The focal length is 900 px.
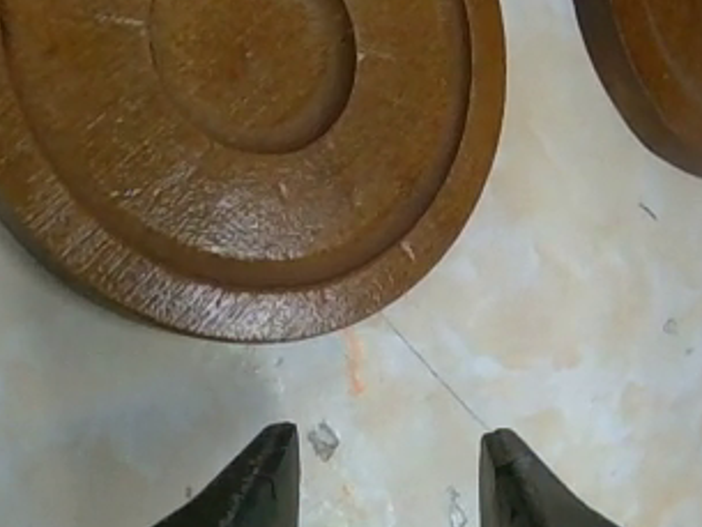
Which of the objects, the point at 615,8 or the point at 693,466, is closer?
the point at 615,8

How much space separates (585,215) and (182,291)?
10.5 centimetres

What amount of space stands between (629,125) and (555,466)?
86mm

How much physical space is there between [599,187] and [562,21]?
0.130 ft

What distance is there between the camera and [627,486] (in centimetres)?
22.2

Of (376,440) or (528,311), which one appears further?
(528,311)

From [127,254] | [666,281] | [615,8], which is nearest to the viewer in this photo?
[127,254]

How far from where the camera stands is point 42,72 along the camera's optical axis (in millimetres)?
149

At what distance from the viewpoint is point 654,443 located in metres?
0.228

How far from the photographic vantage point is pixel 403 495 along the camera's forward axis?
191 millimetres

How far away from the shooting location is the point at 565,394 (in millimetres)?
213

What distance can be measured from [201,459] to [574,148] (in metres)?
0.113

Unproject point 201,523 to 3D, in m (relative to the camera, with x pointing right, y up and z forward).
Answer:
(-0.017, -0.030, 0.101)

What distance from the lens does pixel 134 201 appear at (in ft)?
0.507

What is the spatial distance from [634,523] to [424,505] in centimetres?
6.6

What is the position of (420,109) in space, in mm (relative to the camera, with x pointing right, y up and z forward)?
(14, 31, 183)

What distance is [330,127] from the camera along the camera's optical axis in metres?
0.174

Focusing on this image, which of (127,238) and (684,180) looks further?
(684,180)

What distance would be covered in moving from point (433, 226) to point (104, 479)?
0.080m

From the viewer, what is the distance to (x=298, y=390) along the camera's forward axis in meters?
0.179

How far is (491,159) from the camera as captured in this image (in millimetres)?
190

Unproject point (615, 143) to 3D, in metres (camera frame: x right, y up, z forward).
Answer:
(0.065, 0.029, 0.221)

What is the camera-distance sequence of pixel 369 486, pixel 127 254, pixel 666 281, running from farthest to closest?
pixel 666 281, pixel 369 486, pixel 127 254
